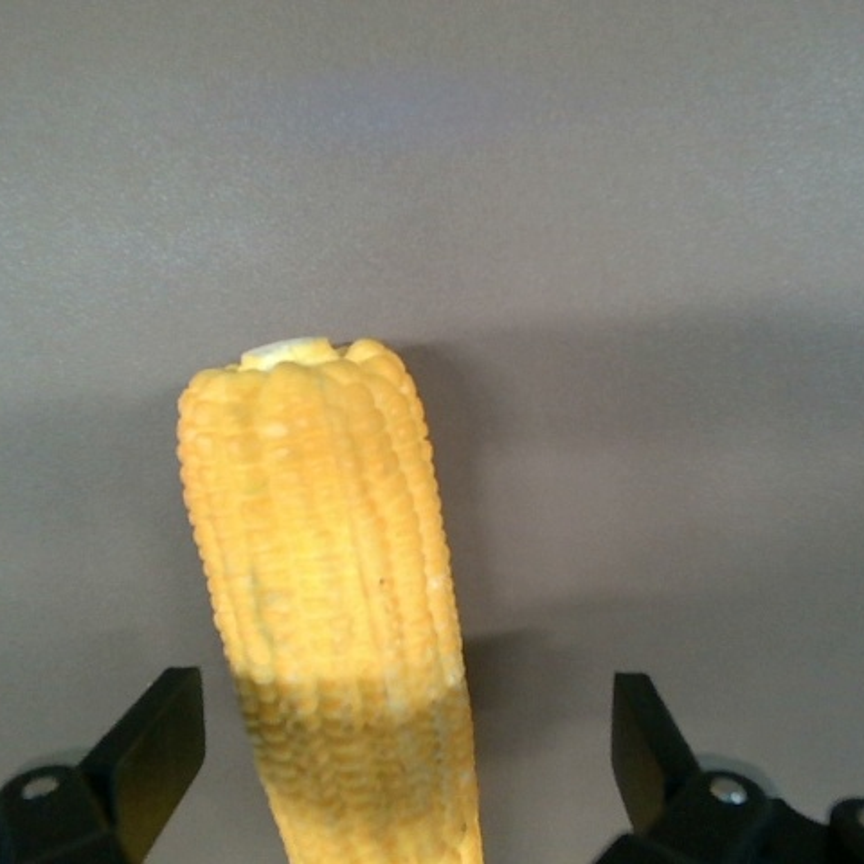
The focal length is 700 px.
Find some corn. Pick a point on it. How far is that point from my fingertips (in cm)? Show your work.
Where the fingertips would meet: pixel (414, 688), depth ≈ 16.4 cm
Corn: pixel (321, 560), depth ≈ 13.1 cm
Forward = object depth - fingertip depth = 13.1 - 16.4 = -3.3 cm
Right of the fingertips ≈ -1.5 cm
Down from the fingertips ≈ -3.6 cm
Distance = √(forward² + right² + down²) = √((-3.3)² + (-1.5)² + (-3.6)²) = 5.1 cm
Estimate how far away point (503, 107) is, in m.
0.16
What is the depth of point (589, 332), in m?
0.17
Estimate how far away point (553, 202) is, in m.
0.16
